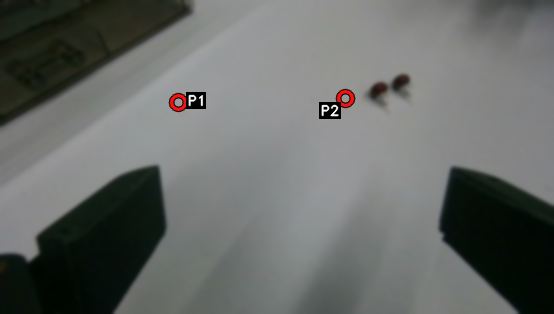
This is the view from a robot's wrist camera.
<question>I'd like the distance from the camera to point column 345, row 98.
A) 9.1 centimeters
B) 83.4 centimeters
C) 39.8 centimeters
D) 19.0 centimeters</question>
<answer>D) 19.0 centimeters</answer>
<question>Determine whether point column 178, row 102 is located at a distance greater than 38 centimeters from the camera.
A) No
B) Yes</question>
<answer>A) No</answer>
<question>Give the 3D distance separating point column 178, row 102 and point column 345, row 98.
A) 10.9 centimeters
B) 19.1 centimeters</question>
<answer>A) 10.9 centimeters</answer>
